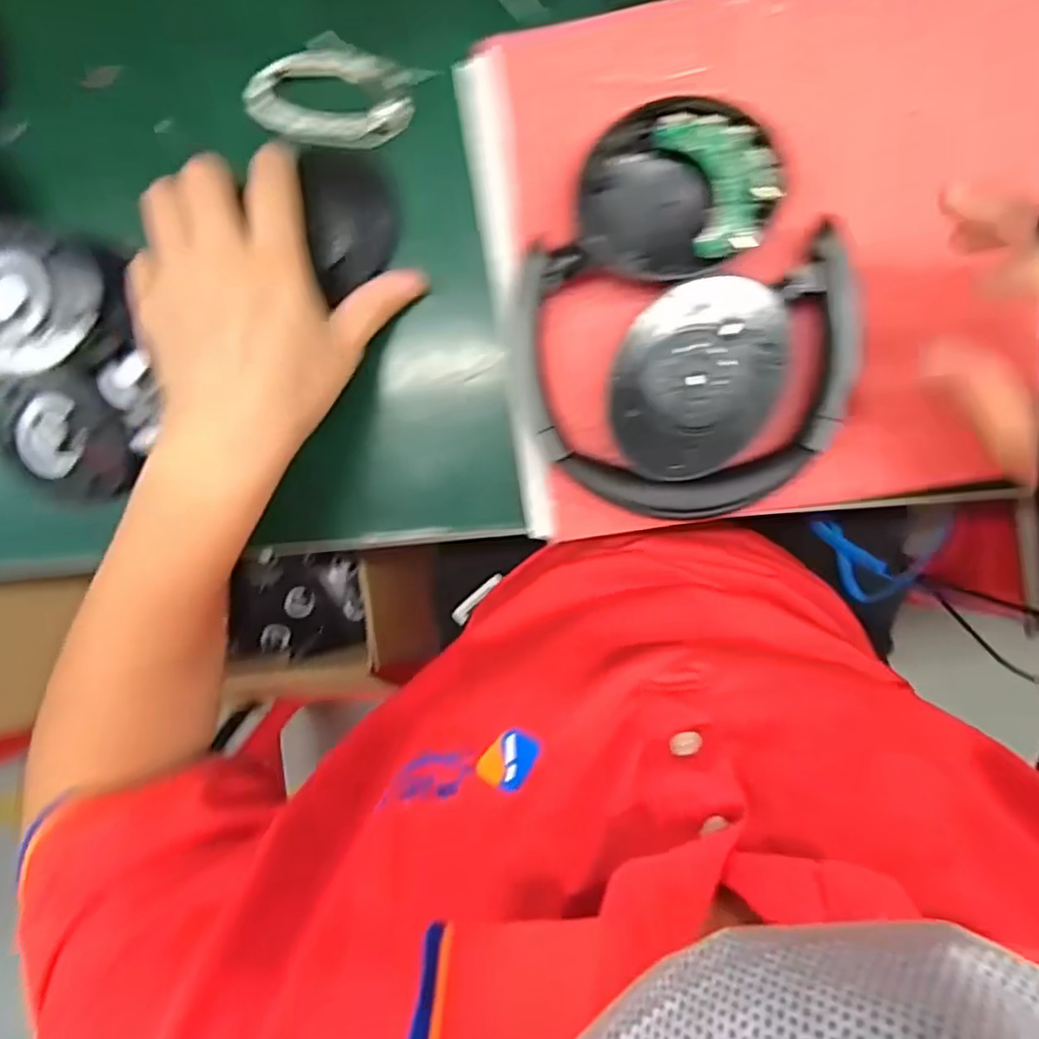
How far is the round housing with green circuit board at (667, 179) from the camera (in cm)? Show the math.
Edges: (577, 191), (786, 191)
Physical size ≈ 9.1 cm
Size in the image = 786 - 577 = 209 px
Focal length ≈ 650 px
Depth = focal length · physical size / size in the image = 650 · 9.1 / 209 = 28.3 cm
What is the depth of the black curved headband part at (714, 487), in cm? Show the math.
Edges: (509, 355), (862, 355)
Physical size ≈ 15.9 cm
Size in the image = 862 - 509 = 353 px
Depth = focal length · physical size / size in the image = 650 · 15.9 / 353 = 29.3 cm
